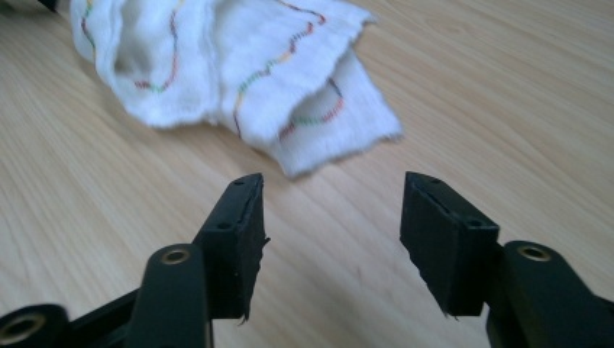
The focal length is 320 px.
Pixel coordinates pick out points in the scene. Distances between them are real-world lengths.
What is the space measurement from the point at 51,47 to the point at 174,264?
235mm

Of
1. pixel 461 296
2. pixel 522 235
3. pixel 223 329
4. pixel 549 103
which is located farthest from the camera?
pixel 549 103

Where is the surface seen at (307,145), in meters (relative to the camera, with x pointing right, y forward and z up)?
(0.001, 0.179, 0.016)

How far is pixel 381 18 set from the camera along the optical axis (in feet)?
0.81

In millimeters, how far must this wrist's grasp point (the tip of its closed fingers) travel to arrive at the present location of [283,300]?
57

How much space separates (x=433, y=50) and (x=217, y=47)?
5.98 inches

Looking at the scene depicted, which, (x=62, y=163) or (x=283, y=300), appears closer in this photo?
(x=283, y=300)

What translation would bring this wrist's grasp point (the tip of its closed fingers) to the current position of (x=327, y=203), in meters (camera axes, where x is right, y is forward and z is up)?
(0.002, 0.048, -0.009)

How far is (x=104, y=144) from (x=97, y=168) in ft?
0.05

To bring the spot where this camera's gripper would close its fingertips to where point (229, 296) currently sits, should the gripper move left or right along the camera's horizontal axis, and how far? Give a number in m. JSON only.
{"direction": "left", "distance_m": 0.027}

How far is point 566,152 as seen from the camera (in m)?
0.18

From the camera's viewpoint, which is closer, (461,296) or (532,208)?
(461,296)

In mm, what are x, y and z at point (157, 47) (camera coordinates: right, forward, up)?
(-89, 188, 76)

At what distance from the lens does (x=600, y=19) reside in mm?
255

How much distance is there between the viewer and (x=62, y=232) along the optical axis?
148 mm

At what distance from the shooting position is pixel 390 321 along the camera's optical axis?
0.13 metres

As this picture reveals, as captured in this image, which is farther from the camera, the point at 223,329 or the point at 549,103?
the point at 549,103

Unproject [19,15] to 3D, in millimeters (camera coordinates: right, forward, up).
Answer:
(-210, 230, 116)

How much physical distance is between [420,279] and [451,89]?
13.0 centimetres

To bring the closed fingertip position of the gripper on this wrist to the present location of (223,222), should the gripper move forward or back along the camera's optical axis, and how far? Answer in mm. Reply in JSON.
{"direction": "back", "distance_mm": 39}

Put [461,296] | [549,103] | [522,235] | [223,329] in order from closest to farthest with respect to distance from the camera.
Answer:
[461,296] → [223,329] → [522,235] → [549,103]

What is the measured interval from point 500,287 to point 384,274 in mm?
80

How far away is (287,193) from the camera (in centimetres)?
16.3

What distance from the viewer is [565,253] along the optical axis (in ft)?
0.50

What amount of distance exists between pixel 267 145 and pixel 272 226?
0.148 feet

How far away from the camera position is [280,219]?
15.5 cm

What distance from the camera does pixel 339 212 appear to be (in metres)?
0.16
